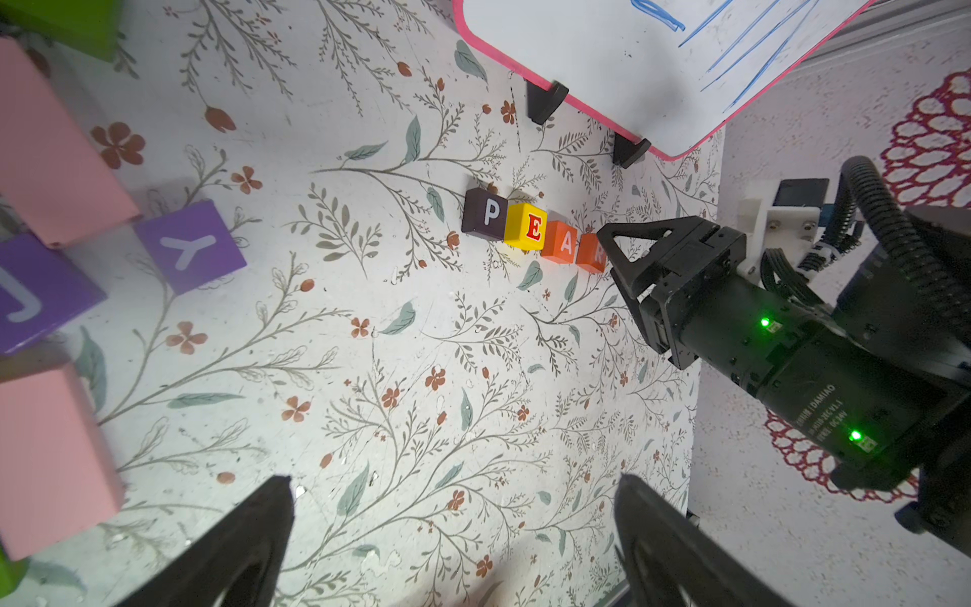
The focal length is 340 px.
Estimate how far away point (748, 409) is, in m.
0.625
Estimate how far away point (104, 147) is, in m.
0.138
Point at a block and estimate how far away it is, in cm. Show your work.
Pixel: (565, 247)
Edge pixels: (556, 263), (564, 222)
Size in pixels = sqrt((564 - 556)^2 + (263 - 222)^2) = 42 px
Actual size ≈ 3.5 cm
Depth = focal length * actual size / size in pixels = 340 * 3.5 / 42 = 28.3 cm
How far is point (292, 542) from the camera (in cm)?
19.6
